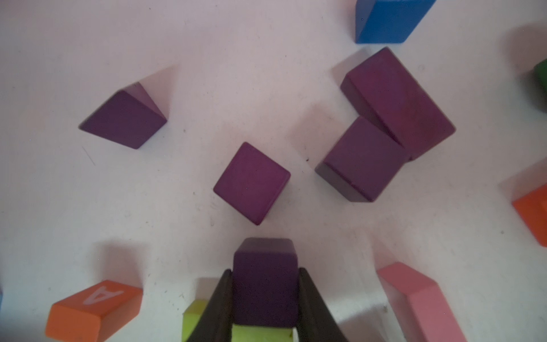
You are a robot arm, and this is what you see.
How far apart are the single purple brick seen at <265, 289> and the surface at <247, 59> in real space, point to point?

13.8 centimetres

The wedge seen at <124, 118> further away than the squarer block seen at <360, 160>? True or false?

true

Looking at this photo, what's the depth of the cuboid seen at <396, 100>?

10.8 centimetres

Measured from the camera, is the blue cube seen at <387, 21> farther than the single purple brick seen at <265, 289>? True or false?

true

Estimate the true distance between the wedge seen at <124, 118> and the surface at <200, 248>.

8.9 centimetres

